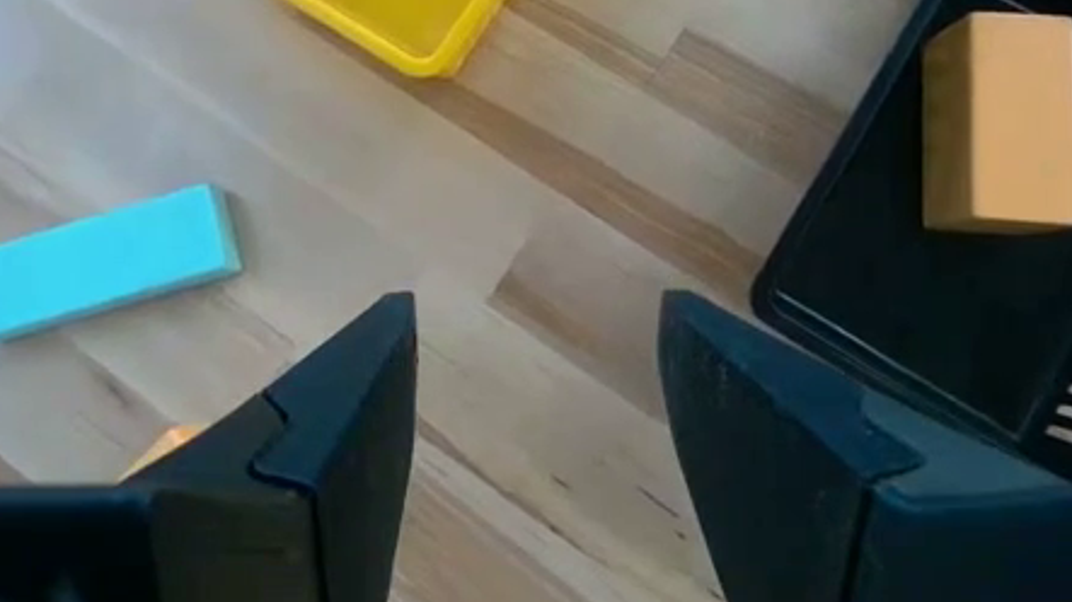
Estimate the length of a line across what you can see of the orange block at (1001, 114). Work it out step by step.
Actual span: about 6.2 cm
Opposite edges: (1001, 15), (1001, 230)
Span in the image = 230 - 15 = 215 px
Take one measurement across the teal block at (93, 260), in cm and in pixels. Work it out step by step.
Actual span: about 3.0 cm
Opposite edges: (82, 220), (107, 309)
Span in the image = sqrt((107 - 82)^2 + (309 - 220)^2) = 92 px
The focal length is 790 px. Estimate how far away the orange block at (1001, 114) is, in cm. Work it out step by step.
Distance = focal length * actual span / span in the image = 790 * 6.2 / 215 = 22.8 cm
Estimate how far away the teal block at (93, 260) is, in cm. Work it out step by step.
Distance = focal length * actual span / span in the image = 790 * 3.0 / 92 = 25.8 cm
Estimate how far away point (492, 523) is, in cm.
24.5
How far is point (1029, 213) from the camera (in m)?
0.21
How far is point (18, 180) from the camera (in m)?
0.28
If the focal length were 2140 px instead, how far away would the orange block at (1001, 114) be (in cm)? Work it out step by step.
Distance = focal length * actual span / span in the image = 2140 * 6.2 / 215 = 61.7 cm
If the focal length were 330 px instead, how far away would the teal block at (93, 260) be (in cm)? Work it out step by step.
Distance = focal length * actual span / span in the image = 330 * 3.0 / 92 = 10.8 cm
